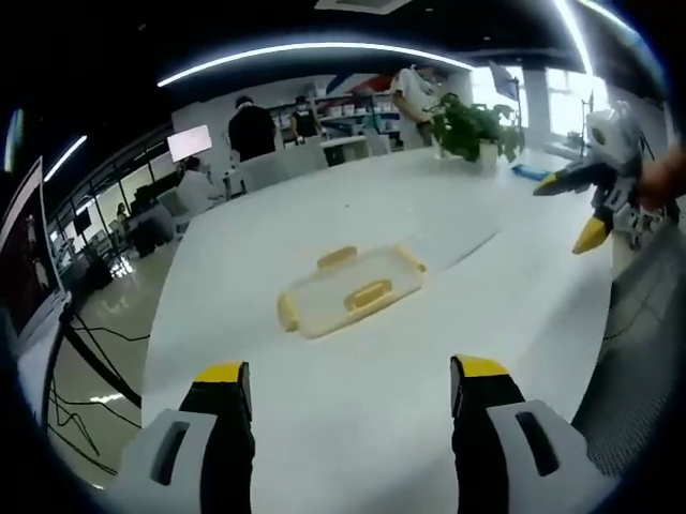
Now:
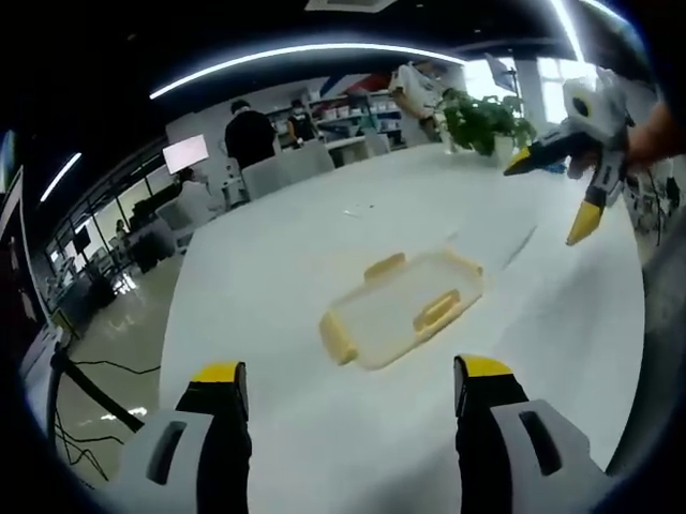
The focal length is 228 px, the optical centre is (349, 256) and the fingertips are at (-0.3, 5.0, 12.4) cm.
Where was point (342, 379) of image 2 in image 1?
[285, 343]
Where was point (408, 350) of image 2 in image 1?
[342, 326]
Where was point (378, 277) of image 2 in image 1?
[330, 267]
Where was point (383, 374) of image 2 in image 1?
[318, 342]
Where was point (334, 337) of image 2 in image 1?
[285, 311]
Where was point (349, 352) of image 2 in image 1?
[292, 323]
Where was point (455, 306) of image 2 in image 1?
[387, 294]
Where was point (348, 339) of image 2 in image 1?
[293, 313]
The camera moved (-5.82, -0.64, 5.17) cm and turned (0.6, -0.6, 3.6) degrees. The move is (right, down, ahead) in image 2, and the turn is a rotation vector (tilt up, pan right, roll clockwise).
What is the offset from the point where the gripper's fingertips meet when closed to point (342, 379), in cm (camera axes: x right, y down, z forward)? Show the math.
Match in image 1: (285, 343)
Lens distortion: too large to triangulate
Estimated depth ≈ 19.0 cm
Right of the camera ≈ -0.7 cm
Down from the camera ≈ 11.5 cm
Offset = (right, down, depth) − fingertips = (-0.7, 11.5, 19.0) − (-0.3, 5.0, 12.4) = (-0.4, 6.5, 6.6) cm
Between the fingers? no
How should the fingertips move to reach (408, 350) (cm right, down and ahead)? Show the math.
Match in image 1: (342, 326)
Lens distortion: too large to triangulate
Estimated depth ≈ 20.0 cm
Right of the camera ≈ 5.7 cm
Down from the camera ≈ 9.0 cm
Offset = (right, down, depth) − fingertips = (5.7, 9.0, 20.0) − (-0.3, 5.0, 12.4) = (6.0, 4.0, 7.6) cm
Between the fingers? no
